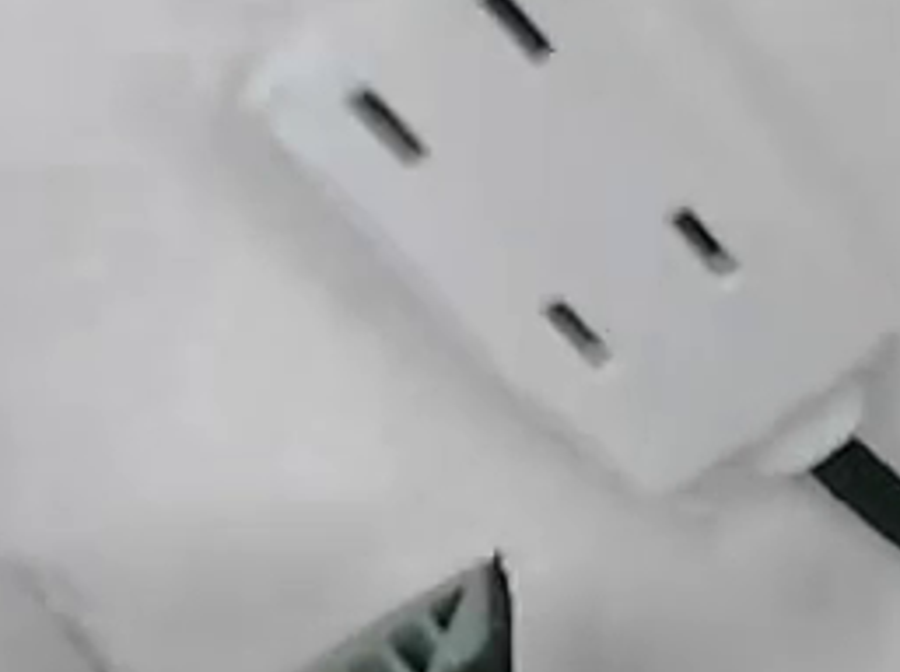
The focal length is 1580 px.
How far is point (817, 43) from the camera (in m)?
0.140
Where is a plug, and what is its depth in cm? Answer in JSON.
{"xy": [681, 253], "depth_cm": 14.3}
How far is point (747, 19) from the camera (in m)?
0.139
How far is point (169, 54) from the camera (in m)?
0.141
